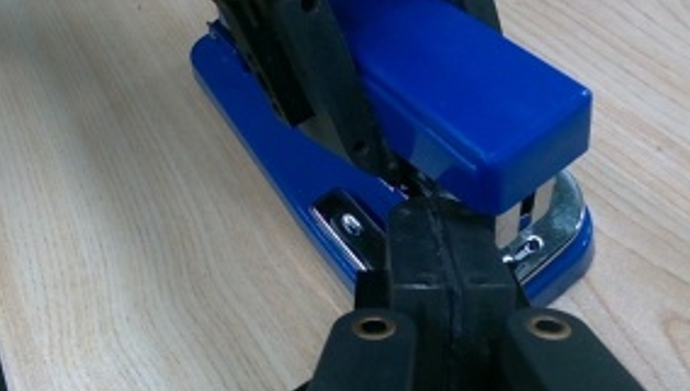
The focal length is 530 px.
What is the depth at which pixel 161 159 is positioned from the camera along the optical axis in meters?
0.169

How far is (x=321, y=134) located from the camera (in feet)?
0.344

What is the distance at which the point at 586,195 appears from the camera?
13.6cm

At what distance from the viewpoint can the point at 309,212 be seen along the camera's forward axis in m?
0.136

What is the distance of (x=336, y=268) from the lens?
130 mm

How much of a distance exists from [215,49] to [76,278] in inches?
3.32

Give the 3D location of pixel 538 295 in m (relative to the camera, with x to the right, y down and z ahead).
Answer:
(0.040, 0.021, 0.107)

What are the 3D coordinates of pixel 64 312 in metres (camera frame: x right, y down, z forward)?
(-0.073, 0.030, 0.142)

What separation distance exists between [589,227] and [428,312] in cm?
7.1

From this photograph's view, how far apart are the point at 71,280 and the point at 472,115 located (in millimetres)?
120

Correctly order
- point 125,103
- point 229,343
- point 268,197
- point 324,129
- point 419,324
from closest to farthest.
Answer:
point 419,324
point 324,129
point 229,343
point 268,197
point 125,103

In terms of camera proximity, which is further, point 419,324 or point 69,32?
point 69,32

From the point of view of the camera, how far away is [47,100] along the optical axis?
0.640 ft

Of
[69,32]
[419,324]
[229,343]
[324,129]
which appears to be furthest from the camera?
[69,32]

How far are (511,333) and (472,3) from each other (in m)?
0.069

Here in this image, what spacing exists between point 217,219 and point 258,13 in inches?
2.88

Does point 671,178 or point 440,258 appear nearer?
point 440,258

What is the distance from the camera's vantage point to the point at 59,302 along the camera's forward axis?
14.4 cm

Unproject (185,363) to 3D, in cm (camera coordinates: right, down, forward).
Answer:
(-3.7, 4.0, 12.7)

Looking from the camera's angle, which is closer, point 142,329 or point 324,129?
point 324,129

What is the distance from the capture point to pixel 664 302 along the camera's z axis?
0.378 feet

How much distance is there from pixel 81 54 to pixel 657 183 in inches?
8.00

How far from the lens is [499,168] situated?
0.242 ft
